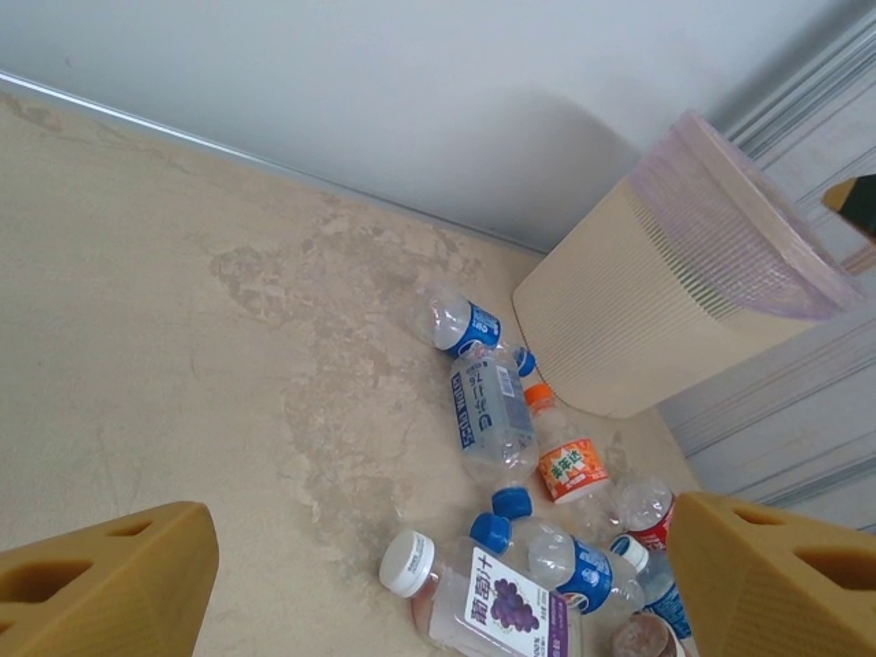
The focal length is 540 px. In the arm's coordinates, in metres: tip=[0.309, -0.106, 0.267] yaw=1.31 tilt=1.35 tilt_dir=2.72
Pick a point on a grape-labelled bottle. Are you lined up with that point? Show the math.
Grape-labelled bottle: pixel (500, 613)
Where the gripper would land if it went straight down: below the image
Error right in the image: about 0.210 m
Error up in the image: about 0.091 m
Image right, in the arm's axes = (cos(yaw), sin(yaw)) = (cos(1.31), sin(1.31)) = (0.258, 0.966)
Image up, in the arm's axes = (-sin(yaw), cos(yaw)) = (-0.966, 0.258)
Move = error right * image right + error up * image up = 0.210 * (0.258, 0.966) + 0.091 * (-0.966, 0.258) = (-0.034, 0.226) m
Target = tip + move = (0.309, -0.106) + (-0.034, 0.226) = (0.275, 0.120) m
Length of the move = sqrt((-0.034)^2 + 0.226^2) = 0.229 m
Lined up (within 0.02 m)? 0.229 >= 0.02, so no
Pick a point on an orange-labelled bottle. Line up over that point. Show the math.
Orange-labelled bottle: pixel (568, 468)
Where the gripper would land if it went straight down: below the image
Error right in the image: about 0.305 m
Error up in the image: about 0.239 m
Image right, in the arm's axes = (cos(yaw), sin(yaw)) = (cos(1.31), sin(1.31)) = (0.258, 0.966)
Image up, in the arm's axes = (-sin(yaw), cos(yaw)) = (-0.966, 0.258)
Move = error right * image right + error up * image up = 0.305 * (0.258, 0.966) + 0.239 * (-0.966, 0.258) = (-0.152, 0.356) m
Target = tip + move = (0.309, -0.106) + (-0.152, 0.356) = (0.157, 0.250) m
Length of the move = sqrt((-0.152)^2 + 0.356^2) = 0.387 m
Lined up before moving (within 0.02 m)? 0.387 >= 0.02, so no
